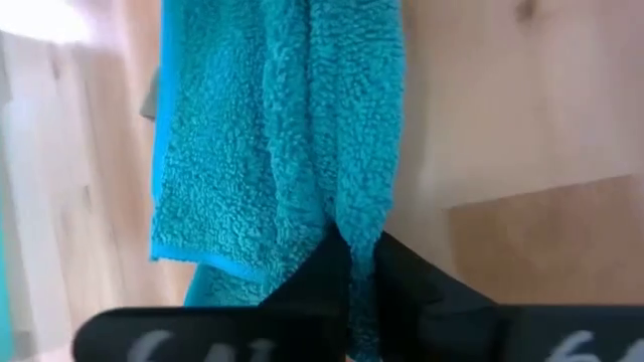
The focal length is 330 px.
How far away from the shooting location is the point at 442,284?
0.066 meters

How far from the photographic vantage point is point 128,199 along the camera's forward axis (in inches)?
5.79

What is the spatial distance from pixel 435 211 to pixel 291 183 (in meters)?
0.045

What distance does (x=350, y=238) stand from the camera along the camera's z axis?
0.091 m

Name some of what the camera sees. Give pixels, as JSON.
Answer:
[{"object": "turquoise towel", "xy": [347, 215]}]

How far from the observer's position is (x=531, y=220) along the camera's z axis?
0.085 m

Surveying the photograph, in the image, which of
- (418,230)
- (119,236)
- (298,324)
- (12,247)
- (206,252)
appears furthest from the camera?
(12,247)

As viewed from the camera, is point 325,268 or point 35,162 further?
point 35,162

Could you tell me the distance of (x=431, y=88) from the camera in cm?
9.1

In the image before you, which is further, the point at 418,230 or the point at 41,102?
the point at 41,102

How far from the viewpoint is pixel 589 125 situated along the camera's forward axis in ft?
0.254

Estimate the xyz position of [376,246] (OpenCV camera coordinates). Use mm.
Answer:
(14, 17, 88)

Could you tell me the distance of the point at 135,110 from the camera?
0.140 metres

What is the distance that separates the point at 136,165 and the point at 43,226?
84 mm

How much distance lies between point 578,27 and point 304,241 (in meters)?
0.091

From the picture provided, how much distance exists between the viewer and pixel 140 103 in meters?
0.139

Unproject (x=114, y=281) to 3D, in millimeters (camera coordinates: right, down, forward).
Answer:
(-103, 47, 157)
